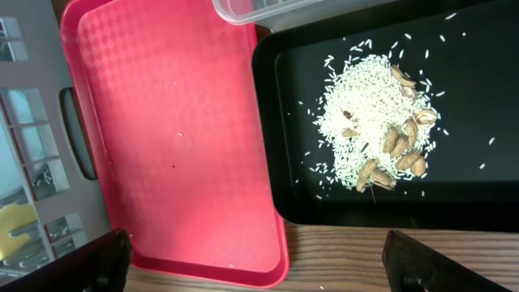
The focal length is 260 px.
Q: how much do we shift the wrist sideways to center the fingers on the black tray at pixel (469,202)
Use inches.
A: Right 7.6 inches.
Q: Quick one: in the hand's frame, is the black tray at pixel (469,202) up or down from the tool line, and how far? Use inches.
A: Down 3.0 inches.
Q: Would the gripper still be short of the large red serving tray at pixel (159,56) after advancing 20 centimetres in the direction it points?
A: Yes.
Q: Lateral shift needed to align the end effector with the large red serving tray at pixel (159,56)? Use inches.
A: Left 5.0 inches.
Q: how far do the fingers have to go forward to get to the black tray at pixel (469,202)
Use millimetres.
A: 125 millimetres.
